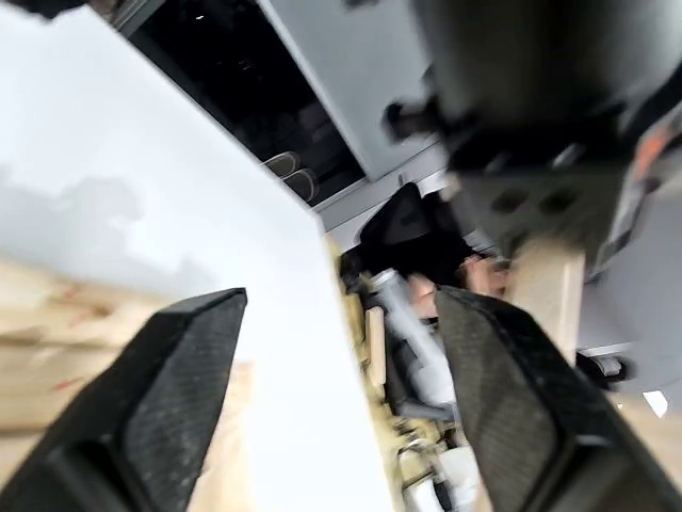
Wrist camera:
depth to the spot at pixel (532, 285) (millimetres): 123
the spot at pixel (178, 248) observed depth (millimetres): 273
the spot at pixel (371, 288) / the spot at pixel (178, 248) distance (millimetres): 467
closest between the spot at pixel (359, 300) and the spot at pixel (113, 212): spot at pixel (113, 212)
the spot at pixel (371, 288) distance to camera (millimetres): 691
the spot at pixel (128, 309) range from camera (millimetres): 205
